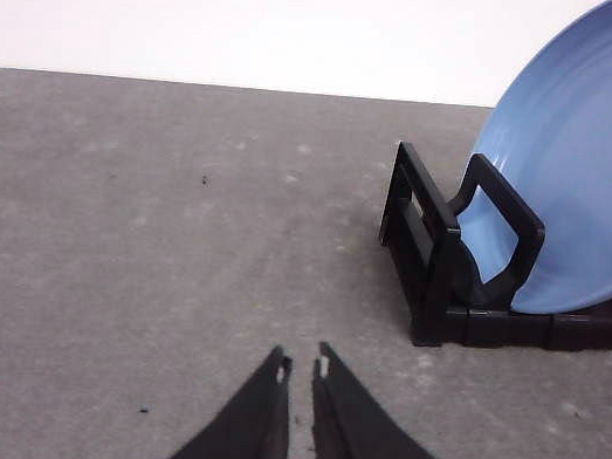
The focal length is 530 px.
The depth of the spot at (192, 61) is 70.0 cm.
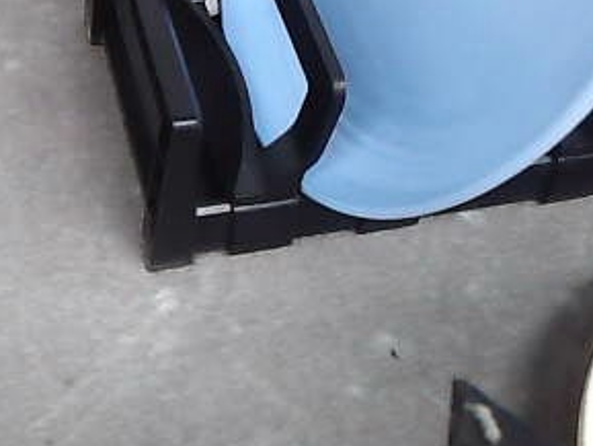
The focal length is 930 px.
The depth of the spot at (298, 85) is 33.8 cm.
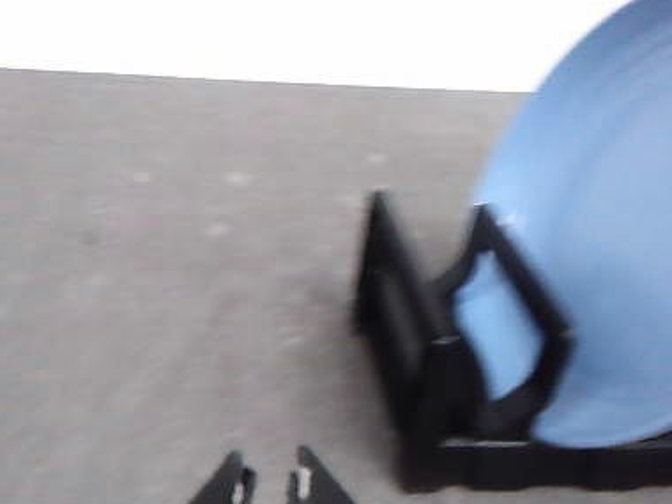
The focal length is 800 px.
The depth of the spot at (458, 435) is 33.5 cm.
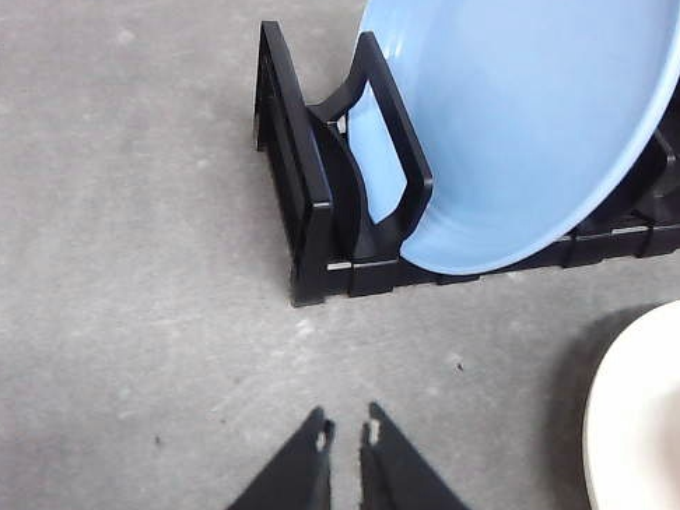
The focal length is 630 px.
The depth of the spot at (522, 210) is 28.4 cm.
